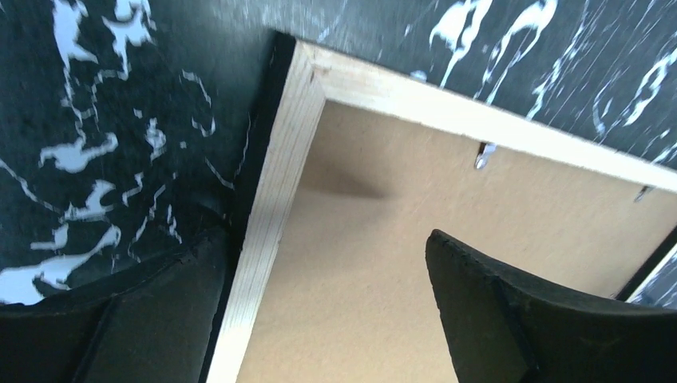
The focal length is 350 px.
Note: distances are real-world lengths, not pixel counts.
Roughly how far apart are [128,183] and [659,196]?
40.6cm

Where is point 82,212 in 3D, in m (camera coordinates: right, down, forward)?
(-0.089, 0.006, 0.122)

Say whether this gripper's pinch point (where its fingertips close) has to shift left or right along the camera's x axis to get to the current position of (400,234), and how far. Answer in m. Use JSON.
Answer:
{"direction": "right", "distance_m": 0.040}

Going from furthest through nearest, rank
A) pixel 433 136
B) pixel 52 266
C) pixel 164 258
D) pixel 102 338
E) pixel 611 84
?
pixel 611 84
pixel 433 136
pixel 52 266
pixel 164 258
pixel 102 338

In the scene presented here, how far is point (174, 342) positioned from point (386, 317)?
0.504 feet

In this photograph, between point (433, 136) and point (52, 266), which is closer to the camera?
point (52, 266)

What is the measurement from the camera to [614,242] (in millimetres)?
315

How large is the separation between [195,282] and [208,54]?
75 millimetres

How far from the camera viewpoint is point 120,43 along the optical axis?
0.102m

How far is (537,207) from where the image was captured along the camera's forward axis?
0.759 ft

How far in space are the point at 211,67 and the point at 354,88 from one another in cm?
5.2

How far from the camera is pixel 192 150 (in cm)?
12.7

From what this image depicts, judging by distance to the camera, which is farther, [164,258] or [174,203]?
[174,203]

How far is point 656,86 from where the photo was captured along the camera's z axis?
22.3 centimetres

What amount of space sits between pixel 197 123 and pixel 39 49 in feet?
0.152

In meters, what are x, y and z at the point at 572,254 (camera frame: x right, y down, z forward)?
(0.204, 0.051, 0.290)

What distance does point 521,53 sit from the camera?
164 mm

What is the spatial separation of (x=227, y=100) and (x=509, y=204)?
181mm

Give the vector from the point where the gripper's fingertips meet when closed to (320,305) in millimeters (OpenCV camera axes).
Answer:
(-4, 44, 42)

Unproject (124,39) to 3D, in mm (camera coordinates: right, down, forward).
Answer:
(-62, -47, 102)

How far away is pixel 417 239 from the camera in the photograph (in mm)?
197

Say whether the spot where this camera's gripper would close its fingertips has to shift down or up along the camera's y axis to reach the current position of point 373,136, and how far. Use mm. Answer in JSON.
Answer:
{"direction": "up", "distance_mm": 43}

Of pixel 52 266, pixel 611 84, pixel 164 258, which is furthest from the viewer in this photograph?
pixel 611 84

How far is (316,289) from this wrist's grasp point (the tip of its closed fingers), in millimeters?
48

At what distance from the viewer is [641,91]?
0.718ft

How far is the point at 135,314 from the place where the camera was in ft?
0.258

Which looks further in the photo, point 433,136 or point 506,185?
point 506,185
